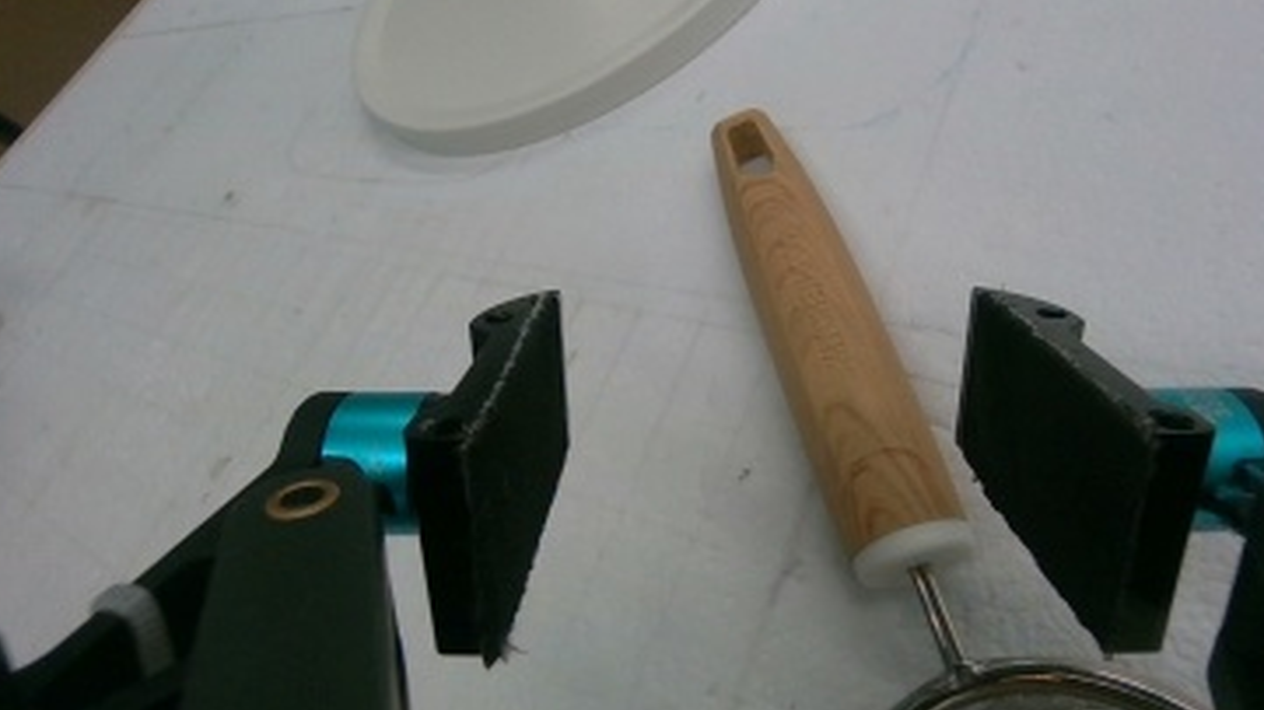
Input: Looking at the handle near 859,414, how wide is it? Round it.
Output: 2 cm
